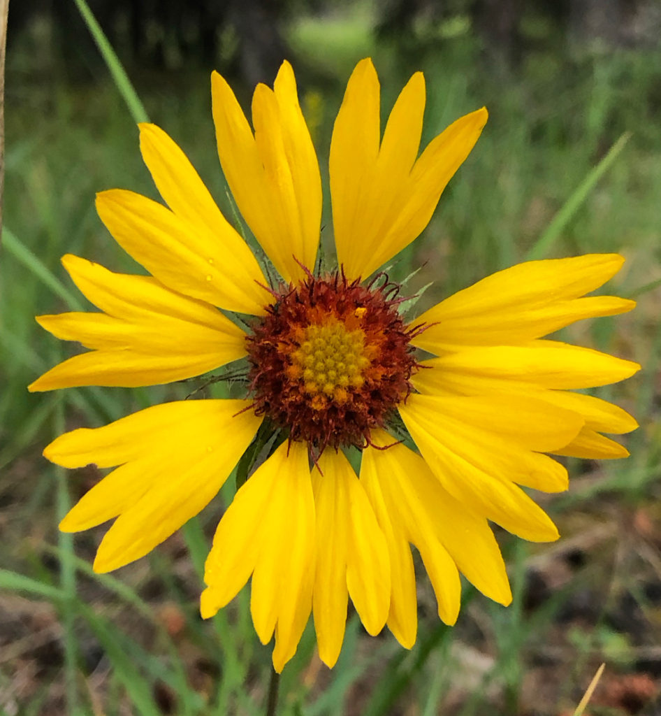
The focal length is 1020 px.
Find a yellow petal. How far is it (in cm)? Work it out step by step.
Location: (524, 366)
Edges: (415, 375), (636, 364)
Span in the image = sqrt((636 - 415)**2 + (375 - 364)**2) = 221 px
Physical span ~ 2.8 cm
Distance = focal length * physical span / span in the image = 1020 * 2.8 / 221 = 12.9 cm
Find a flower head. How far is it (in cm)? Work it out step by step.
Location: (326, 373)
Edges: (142, 128), (511, 596)
Span in the image = sqrt((511 - 142)**2 + (596 - 128)**2) = 596 px
Physical span ~ 7.4 cm
Distance = focal length * physical span / span in the image = 1020 * 7.4 / 596 = 12.7 cm
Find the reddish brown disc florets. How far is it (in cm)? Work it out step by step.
Location: (331, 361)
Edges: (290, 439), (386, 284)
Span in the image = sqrt((386 - 290)**2 + (439 - 284)**2) = 182 px
Physical span ~ 2.4 cm
Distance = focal length * physical span / span in the image = 1020 * 2.4 / 182 = 13.5 cm
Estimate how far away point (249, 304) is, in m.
0.134
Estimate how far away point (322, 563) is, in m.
0.127
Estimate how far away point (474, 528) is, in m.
0.128
